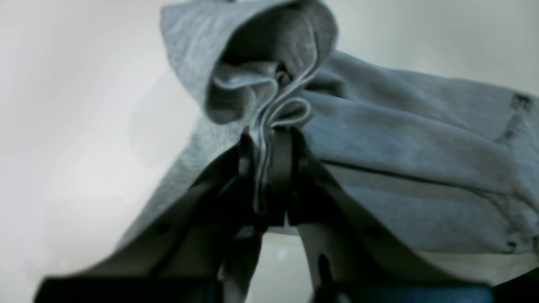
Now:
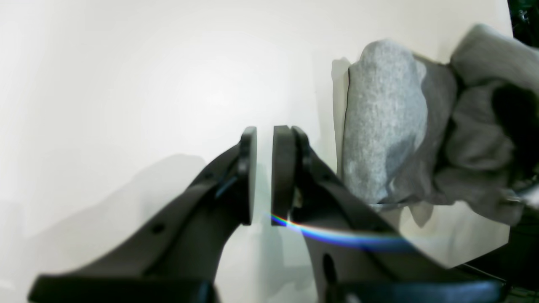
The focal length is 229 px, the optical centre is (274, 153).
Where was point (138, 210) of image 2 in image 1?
hidden
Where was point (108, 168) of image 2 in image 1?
hidden
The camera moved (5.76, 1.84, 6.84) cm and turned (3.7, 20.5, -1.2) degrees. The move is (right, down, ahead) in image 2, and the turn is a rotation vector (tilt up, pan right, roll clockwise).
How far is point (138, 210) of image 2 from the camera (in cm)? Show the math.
Match in image 1: hidden, so can't triangulate
Depth by eye: about 15.1 cm
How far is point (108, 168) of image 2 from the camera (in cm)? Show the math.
Match in image 1: hidden, so can't triangulate
Depth by eye: about 14.3 cm
